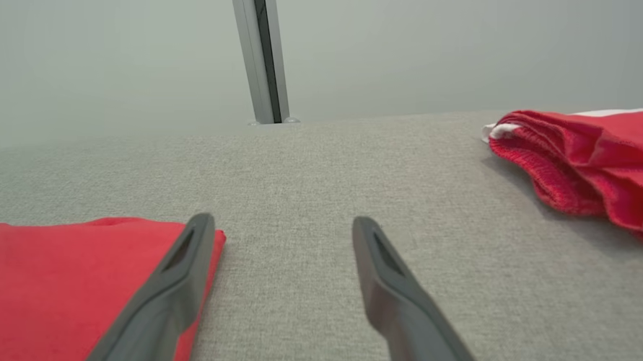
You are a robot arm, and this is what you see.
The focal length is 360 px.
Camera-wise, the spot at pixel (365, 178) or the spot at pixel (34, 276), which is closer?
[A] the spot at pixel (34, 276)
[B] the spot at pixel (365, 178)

A

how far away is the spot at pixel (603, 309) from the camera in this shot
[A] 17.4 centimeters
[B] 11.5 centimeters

A

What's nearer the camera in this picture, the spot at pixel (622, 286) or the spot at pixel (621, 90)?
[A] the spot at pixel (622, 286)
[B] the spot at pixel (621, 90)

A

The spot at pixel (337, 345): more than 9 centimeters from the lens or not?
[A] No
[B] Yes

B

